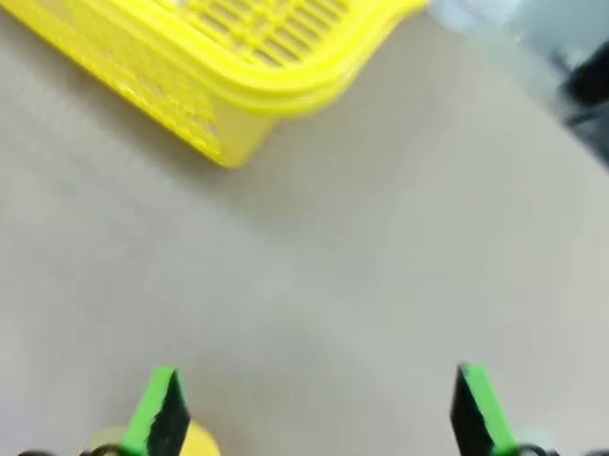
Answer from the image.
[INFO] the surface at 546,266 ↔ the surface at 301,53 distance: 25.5 cm
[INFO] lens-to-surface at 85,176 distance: 30.8 cm
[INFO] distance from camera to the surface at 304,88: 13.8 cm
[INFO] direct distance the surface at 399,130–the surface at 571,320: 21.2 cm
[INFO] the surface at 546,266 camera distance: 36.5 cm
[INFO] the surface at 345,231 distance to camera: 33.6 cm
